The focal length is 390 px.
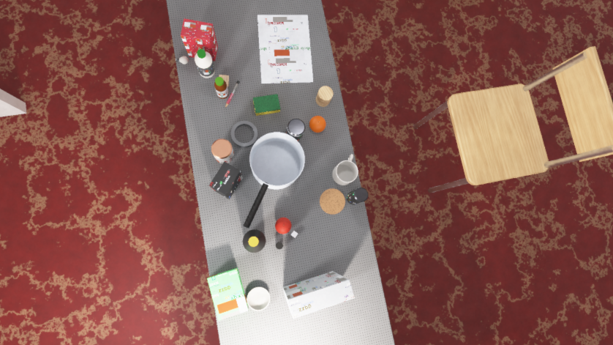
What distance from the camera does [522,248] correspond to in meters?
2.22

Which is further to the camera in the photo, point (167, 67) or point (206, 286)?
point (167, 67)

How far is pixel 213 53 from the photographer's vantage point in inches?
58.73

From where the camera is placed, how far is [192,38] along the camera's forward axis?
1392 mm

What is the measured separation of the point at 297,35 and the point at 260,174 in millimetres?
604

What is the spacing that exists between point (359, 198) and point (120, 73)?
153.4 cm

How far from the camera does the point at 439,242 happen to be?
2169mm

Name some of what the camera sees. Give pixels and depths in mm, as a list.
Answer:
- bottle (204, 64): 1431 mm
- can (222, 151): 1392 mm
- box (317, 293): 1179 mm

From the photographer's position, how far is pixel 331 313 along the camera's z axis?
4.765ft

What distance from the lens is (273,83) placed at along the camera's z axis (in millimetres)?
1569

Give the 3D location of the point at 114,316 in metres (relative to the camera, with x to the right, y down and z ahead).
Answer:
(-0.948, 0.711, 1.923)

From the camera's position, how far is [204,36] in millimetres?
1389

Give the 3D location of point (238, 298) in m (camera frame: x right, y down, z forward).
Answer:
(-0.240, 0.442, 1.364)

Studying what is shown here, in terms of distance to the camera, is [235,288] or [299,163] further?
[299,163]

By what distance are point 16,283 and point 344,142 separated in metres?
1.73

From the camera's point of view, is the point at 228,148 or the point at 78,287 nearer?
the point at 228,148

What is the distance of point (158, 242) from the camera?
200.0 cm

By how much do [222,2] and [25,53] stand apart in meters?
1.25
